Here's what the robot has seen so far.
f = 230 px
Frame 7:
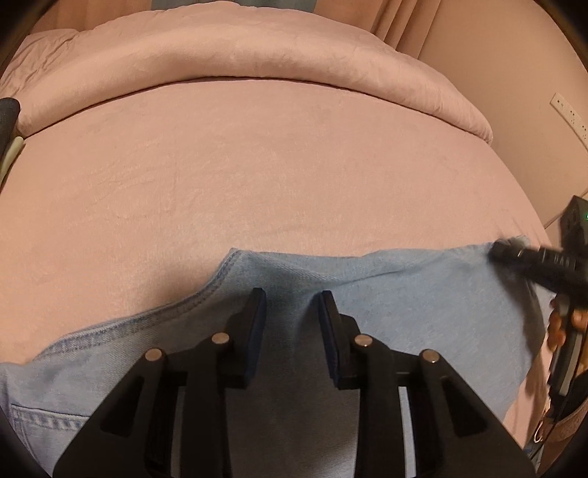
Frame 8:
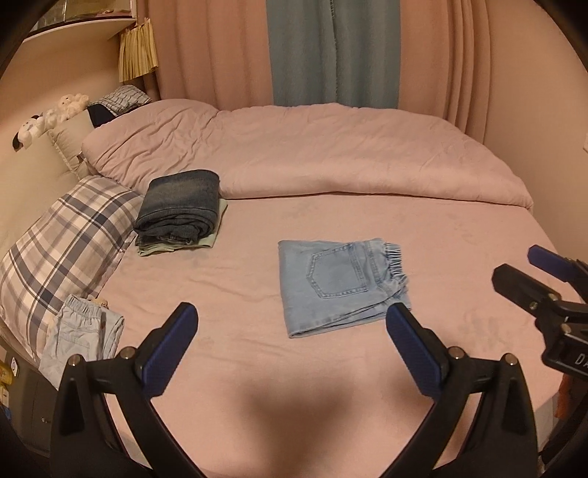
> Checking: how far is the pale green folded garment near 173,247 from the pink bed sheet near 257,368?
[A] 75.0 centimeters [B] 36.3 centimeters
[B] 36.3 centimeters
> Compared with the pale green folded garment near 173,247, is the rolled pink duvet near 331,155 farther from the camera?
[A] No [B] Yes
[B] Yes
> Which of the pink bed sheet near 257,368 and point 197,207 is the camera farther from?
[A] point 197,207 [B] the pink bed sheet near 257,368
[A] point 197,207
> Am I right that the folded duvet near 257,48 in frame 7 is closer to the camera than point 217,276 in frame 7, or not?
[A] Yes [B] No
[B] No
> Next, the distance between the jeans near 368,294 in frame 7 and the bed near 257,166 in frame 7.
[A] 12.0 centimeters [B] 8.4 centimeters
[A] 12.0 centimeters
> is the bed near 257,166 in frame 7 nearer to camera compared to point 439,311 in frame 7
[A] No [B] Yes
[A] No
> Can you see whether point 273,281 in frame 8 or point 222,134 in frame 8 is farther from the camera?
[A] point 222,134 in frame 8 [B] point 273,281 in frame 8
[A] point 222,134 in frame 8
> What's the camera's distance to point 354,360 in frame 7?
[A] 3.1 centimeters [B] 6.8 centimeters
[B] 6.8 centimeters
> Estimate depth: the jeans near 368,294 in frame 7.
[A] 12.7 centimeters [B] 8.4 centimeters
[A] 12.7 centimeters
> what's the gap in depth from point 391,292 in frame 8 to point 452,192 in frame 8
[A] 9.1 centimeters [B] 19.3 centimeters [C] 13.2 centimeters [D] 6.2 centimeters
[B] 19.3 centimeters
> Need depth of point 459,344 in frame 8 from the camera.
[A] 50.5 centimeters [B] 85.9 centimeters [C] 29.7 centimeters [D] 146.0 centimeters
[C] 29.7 centimeters
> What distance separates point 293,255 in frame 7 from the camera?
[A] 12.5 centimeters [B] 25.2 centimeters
[A] 12.5 centimeters
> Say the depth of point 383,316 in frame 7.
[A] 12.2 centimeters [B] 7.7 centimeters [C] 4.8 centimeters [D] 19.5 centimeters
[A] 12.2 centimeters
